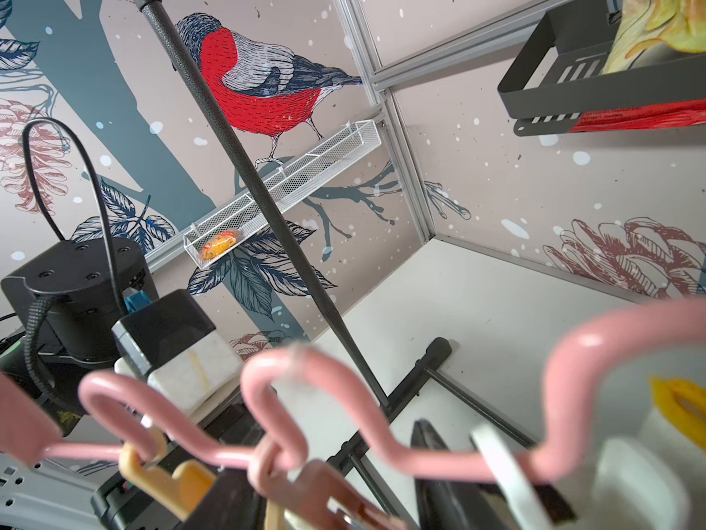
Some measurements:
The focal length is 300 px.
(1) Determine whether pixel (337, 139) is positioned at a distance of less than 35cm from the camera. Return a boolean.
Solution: False
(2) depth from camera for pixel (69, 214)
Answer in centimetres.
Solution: 50.9
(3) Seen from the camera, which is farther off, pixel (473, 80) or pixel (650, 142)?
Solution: pixel (473, 80)
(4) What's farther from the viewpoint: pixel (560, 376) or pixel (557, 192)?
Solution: pixel (557, 192)
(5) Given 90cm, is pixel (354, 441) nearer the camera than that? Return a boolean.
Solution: True
